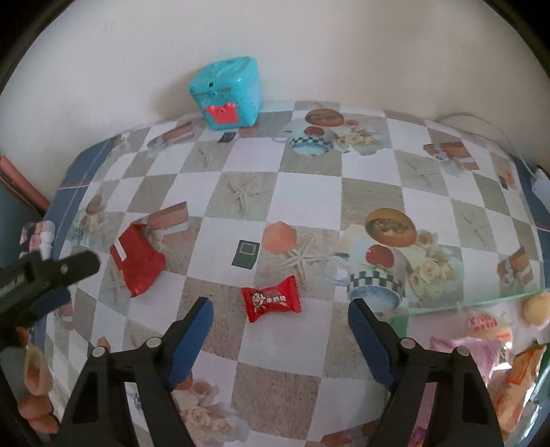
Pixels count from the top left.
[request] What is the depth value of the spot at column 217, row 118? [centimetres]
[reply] 24 centimetres or so.
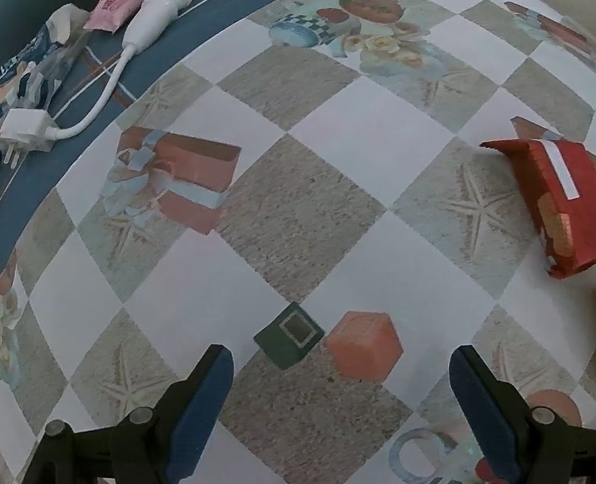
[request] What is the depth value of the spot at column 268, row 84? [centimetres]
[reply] 18 centimetres or so.
